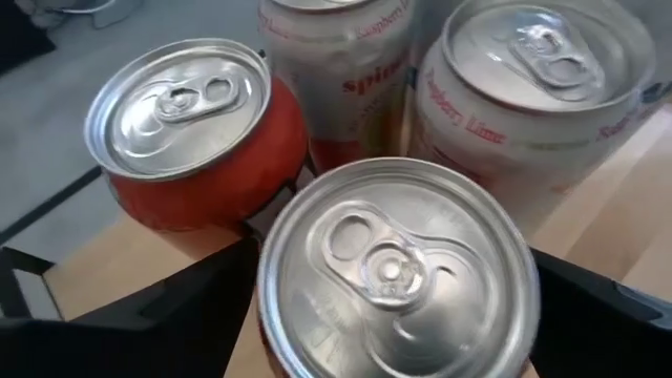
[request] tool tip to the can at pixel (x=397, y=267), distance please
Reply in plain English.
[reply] Straight-line range from the fingertips to the can at pixel (x=397, y=267): 0.042 metres.
